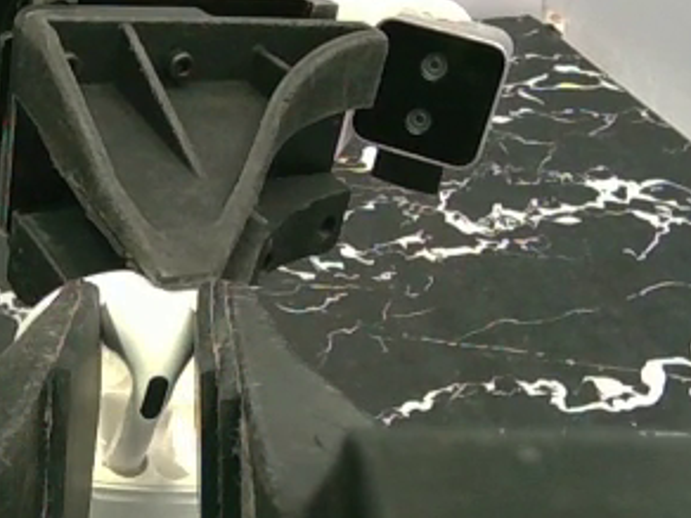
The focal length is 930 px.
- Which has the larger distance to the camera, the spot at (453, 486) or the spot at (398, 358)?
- The spot at (398, 358).
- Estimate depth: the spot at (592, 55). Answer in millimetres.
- Approx. 802 mm.
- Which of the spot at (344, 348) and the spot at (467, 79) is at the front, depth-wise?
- The spot at (467, 79).
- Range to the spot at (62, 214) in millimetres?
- Approx. 214 mm.
